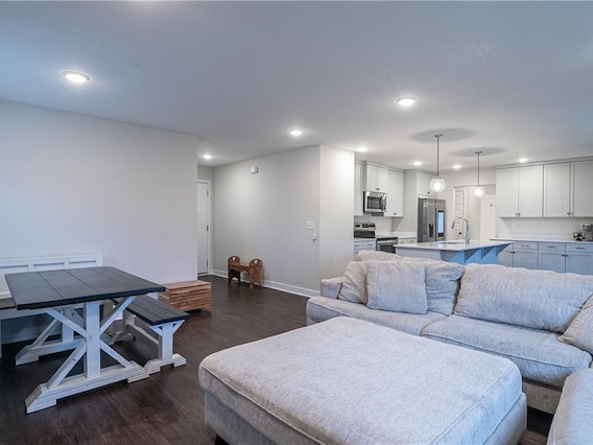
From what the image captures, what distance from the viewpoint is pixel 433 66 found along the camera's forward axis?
2.60 meters

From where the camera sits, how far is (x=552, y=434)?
4.29 ft

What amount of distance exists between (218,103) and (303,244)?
279 centimetres

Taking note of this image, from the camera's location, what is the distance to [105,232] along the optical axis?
159 inches

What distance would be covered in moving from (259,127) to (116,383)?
3.18 metres

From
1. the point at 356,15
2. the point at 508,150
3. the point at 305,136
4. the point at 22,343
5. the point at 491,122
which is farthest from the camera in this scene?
the point at 508,150

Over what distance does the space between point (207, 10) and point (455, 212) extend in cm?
775

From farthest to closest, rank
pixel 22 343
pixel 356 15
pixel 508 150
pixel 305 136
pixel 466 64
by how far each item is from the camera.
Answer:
pixel 508 150 → pixel 305 136 → pixel 22 343 → pixel 466 64 → pixel 356 15

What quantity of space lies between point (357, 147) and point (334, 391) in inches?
182

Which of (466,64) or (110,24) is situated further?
(466,64)

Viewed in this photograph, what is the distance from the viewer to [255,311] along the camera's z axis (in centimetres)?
456

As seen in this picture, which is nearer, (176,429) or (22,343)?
(176,429)

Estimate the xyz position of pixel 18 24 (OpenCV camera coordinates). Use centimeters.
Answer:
(-172, -122, 208)

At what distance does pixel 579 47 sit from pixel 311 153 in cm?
359

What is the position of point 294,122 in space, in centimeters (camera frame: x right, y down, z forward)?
(-2, -122, 412)

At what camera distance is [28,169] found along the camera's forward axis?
354 cm

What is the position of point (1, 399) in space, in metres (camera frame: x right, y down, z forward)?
(-2.05, 1.23, 2.33)

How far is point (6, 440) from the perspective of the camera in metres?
1.91

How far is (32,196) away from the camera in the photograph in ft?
11.7

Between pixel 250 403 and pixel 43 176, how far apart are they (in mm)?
3534

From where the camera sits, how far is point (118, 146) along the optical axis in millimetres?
4129

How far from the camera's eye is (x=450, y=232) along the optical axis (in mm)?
8296
